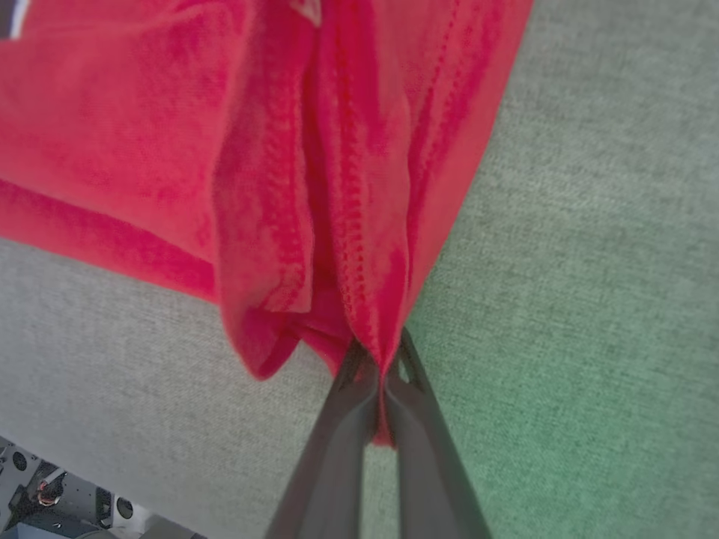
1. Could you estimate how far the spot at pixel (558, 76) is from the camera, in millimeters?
76
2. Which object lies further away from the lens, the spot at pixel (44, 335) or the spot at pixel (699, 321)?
spot at pixel (44, 335)
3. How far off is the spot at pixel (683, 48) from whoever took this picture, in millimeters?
70
